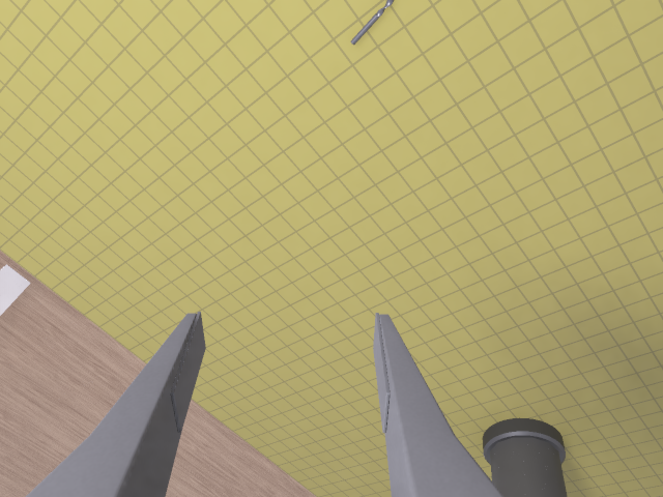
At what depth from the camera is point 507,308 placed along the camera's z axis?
0.50m

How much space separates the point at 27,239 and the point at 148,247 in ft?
0.45

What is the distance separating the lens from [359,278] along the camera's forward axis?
1.673 ft

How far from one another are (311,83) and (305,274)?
193 mm

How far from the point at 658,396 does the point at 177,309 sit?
511 mm

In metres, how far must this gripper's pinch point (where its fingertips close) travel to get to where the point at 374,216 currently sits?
0.32

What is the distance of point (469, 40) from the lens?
36.3 cm

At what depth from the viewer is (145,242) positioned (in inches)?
20.81

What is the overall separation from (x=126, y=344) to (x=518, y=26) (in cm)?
53.5

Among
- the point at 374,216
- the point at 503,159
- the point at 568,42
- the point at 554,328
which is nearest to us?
the point at 568,42

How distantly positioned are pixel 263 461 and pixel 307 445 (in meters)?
1.97

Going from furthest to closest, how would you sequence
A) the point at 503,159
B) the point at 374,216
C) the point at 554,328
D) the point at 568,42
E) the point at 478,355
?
the point at 478,355 > the point at 554,328 > the point at 374,216 > the point at 503,159 > the point at 568,42

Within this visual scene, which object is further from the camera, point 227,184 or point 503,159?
point 227,184

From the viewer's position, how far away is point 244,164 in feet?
1.49

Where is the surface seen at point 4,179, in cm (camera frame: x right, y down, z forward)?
(-31.4, -6.6, 50.9)

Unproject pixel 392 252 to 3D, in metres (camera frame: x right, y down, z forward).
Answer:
(0.055, 0.003, 0.485)

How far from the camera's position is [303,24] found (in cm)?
37.5

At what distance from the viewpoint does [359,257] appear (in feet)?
1.62

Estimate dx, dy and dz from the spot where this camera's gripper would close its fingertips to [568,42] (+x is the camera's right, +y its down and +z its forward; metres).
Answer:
(0.171, -0.162, 0.197)

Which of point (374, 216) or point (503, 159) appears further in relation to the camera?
point (374, 216)

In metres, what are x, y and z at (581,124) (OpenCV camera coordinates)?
(0.182, -0.090, 0.385)

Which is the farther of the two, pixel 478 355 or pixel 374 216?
pixel 478 355

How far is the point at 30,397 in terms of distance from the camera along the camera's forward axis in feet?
8.20

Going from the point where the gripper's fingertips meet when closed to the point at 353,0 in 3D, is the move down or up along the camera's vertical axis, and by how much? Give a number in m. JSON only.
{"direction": "up", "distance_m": 0.193}

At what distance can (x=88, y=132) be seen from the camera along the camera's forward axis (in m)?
0.46

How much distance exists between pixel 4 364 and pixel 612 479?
2508mm

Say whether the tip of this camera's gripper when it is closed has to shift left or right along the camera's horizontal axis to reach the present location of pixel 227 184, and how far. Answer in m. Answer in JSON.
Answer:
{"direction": "left", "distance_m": 0.080}
